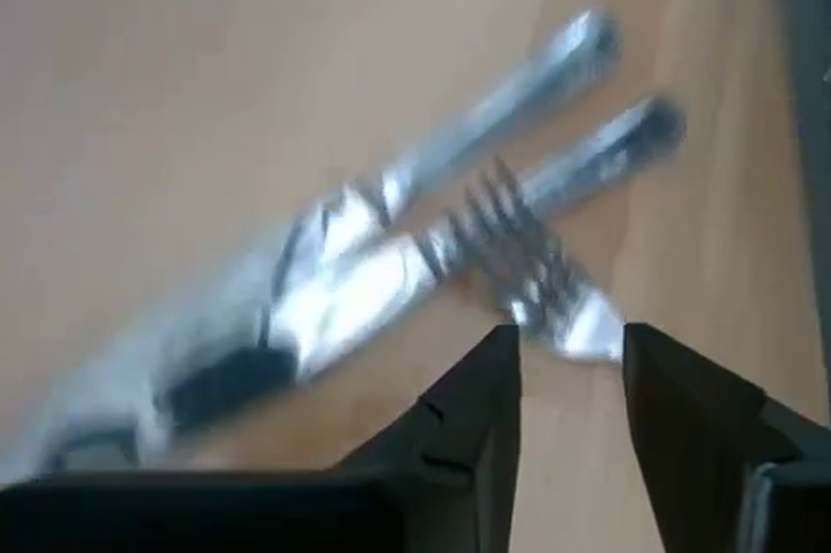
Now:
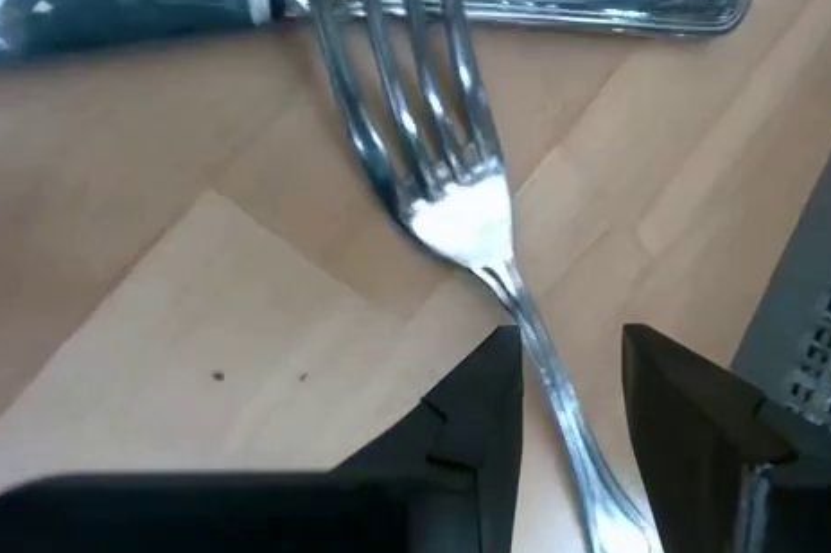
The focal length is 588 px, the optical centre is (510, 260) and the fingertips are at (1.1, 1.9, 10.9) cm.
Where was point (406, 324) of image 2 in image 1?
[587, 415]
